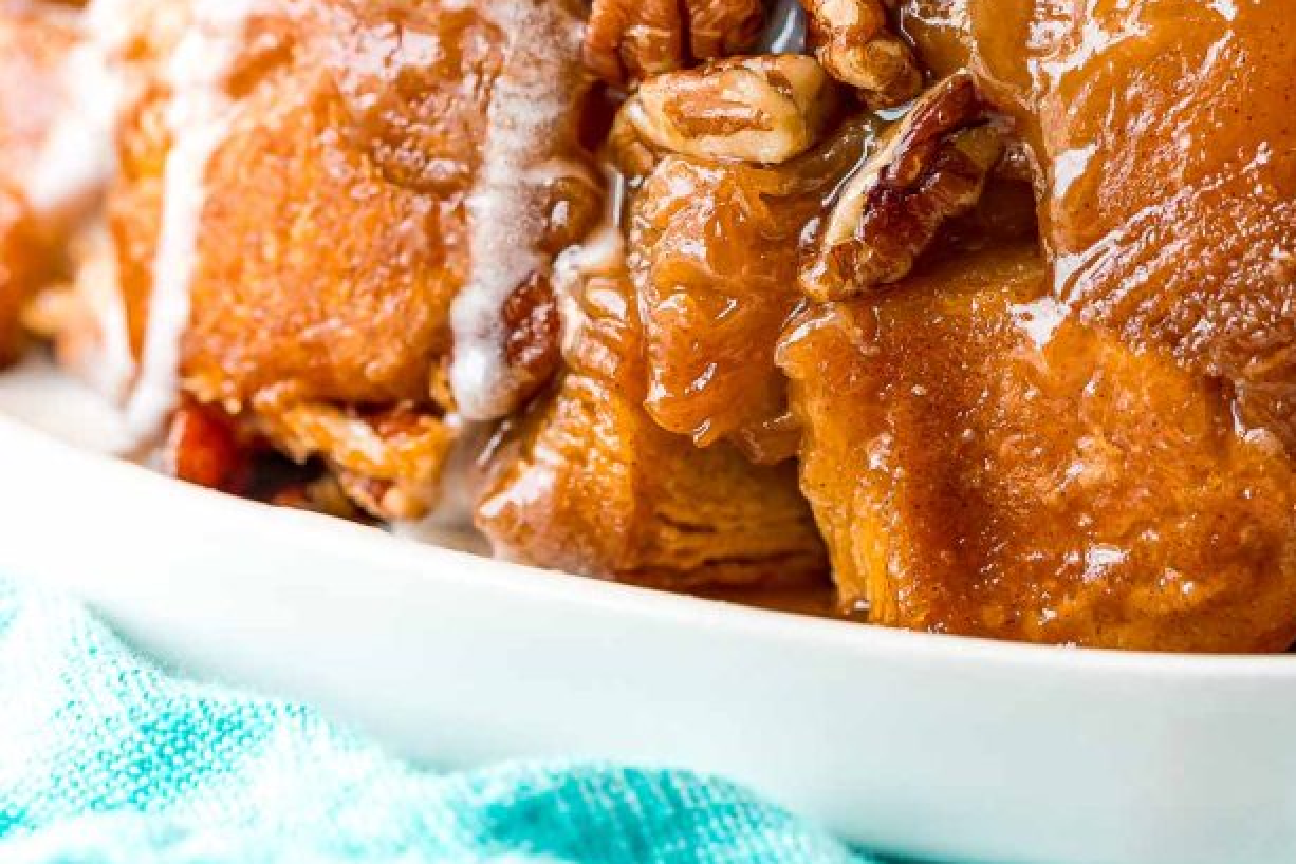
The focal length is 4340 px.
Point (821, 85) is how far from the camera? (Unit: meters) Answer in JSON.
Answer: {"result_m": 0.320}
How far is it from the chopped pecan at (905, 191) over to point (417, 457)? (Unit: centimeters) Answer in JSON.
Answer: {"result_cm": 4.5}
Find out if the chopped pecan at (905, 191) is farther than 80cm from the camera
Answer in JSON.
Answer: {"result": false}
